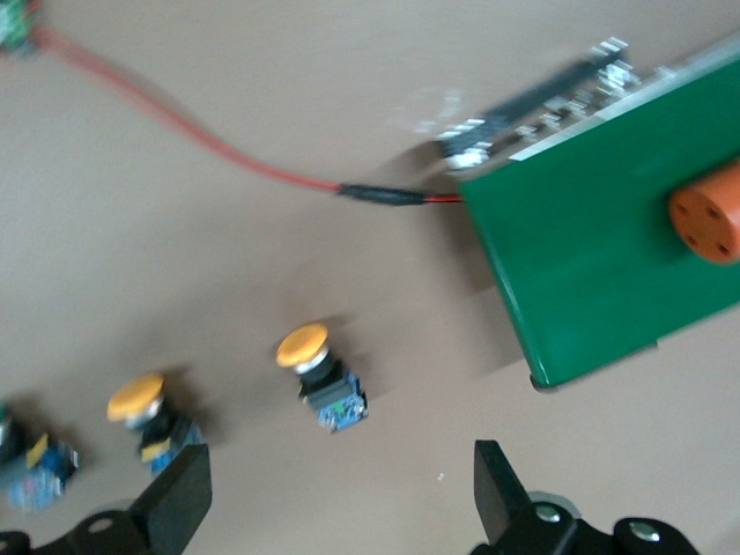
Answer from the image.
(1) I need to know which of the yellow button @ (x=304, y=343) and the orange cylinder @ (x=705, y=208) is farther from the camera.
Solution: The yellow button.
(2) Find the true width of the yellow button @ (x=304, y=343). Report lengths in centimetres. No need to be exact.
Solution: 4 centimetres.
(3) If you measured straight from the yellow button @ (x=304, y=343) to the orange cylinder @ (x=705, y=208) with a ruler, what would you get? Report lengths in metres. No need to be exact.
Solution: 0.25 metres.
